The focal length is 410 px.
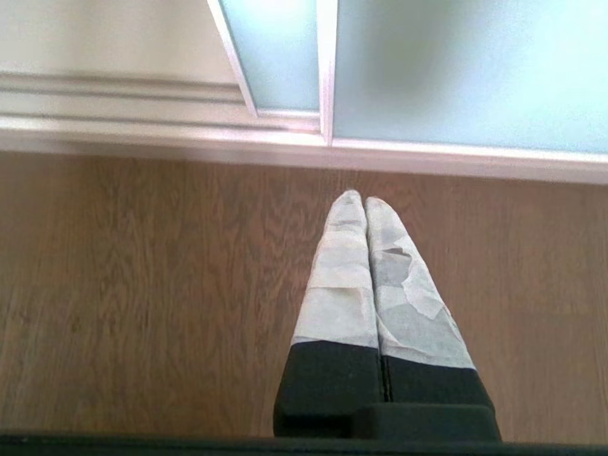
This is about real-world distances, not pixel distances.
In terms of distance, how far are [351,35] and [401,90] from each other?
115 mm

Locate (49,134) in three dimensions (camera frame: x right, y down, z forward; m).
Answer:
(-0.400, -0.147, 0.645)

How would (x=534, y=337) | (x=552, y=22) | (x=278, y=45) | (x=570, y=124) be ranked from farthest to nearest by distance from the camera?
(x=534, y=337) > (x=570, y=124) > (x=278, y=45) > (x=552, y=22)

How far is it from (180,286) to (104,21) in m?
0.440

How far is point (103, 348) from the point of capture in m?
0.629

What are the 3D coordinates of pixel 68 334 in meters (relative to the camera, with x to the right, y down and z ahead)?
(-0.365, 0.164, 0.635)

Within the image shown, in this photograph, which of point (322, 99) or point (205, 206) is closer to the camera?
point (322, 99)

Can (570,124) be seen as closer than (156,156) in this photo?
Yes

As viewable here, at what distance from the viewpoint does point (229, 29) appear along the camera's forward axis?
436mm

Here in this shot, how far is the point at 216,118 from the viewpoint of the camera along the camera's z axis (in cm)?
62.3

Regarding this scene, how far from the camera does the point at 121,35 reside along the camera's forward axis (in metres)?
0.648

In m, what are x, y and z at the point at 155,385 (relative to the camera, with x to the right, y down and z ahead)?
(-0.224, 0.237, 0.614)

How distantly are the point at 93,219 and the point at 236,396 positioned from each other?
0.367 meters

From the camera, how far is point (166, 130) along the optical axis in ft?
2.052

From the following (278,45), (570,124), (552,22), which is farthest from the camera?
(570,124)

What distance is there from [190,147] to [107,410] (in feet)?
1.377

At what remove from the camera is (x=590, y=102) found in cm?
47.7

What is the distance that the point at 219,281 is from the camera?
64.3 cm

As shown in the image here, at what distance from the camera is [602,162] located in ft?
2.050

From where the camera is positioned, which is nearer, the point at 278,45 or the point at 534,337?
the point at 278,45

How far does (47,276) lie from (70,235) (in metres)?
0.072

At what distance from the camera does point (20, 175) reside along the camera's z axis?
0.691m

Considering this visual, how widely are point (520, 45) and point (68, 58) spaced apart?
2.126ft
